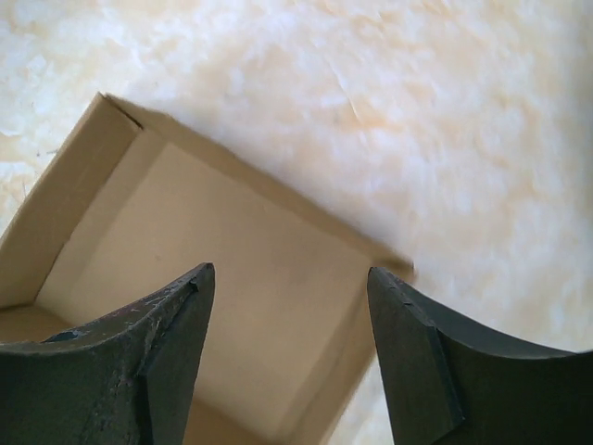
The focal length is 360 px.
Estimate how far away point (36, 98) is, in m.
0.319
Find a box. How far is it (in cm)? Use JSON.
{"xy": [141, 199], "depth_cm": 31.4}
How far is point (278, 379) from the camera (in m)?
0.307
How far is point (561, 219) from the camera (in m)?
0.320
